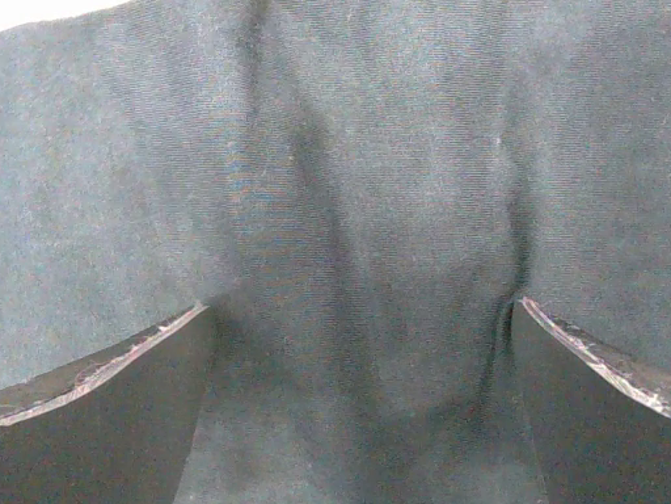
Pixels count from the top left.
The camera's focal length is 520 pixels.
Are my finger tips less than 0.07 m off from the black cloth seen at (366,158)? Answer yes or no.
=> Yes.
